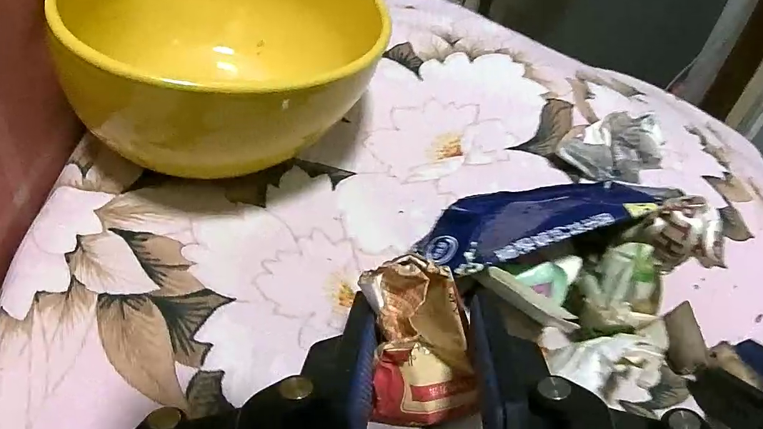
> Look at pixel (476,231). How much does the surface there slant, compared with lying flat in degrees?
24°
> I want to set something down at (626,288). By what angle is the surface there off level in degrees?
38°
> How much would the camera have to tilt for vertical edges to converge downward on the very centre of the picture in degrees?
44°
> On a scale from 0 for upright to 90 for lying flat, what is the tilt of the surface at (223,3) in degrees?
26°
